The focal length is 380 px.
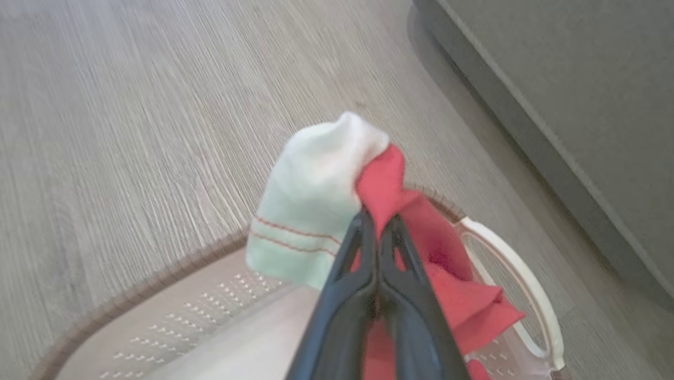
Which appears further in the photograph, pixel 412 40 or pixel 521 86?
pixel 412 40

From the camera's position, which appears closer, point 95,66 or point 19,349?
point 19,349

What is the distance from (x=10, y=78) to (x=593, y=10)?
1.969 ft

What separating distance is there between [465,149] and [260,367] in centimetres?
33.7

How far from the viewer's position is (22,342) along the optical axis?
14.33 inches

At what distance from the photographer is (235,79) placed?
47.7 centimetres

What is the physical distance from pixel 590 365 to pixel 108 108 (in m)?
0.615

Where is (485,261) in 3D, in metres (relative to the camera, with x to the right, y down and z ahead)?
(0.119, 0.057, 0.289)

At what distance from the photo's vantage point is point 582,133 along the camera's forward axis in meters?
0.300

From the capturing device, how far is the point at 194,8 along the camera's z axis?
20.18 inches

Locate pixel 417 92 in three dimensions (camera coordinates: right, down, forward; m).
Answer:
(0.108, -0.132, 0.492)

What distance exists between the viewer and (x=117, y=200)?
1.357ft

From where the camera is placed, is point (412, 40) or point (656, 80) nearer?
point (656, 80)

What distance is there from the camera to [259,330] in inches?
12.79

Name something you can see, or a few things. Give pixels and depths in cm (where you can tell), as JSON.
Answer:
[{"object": "basket", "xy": [170, 349], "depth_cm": 29.5}, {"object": "red cloth", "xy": [436, 235]}]

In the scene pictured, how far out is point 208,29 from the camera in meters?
0.501

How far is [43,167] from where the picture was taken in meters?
0.422

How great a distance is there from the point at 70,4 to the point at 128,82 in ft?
0.482
